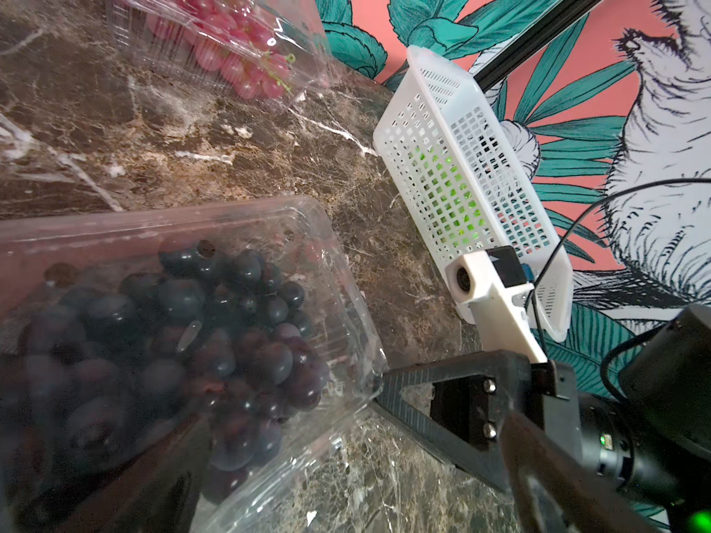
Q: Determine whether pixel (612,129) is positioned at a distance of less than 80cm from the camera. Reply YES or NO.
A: YES.
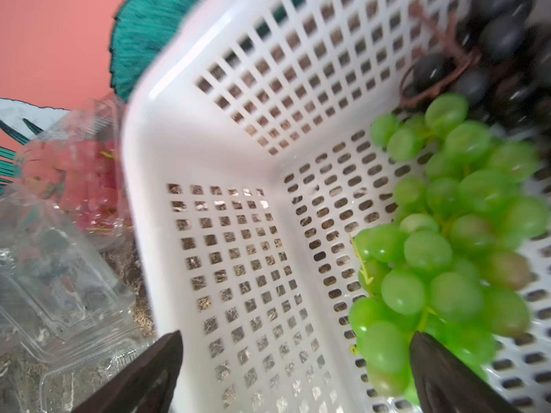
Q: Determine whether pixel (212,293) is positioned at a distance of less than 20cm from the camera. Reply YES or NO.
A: YES.
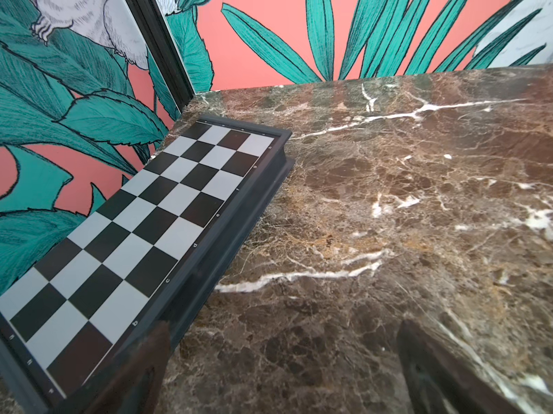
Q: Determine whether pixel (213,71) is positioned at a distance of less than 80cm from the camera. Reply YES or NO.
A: YES.
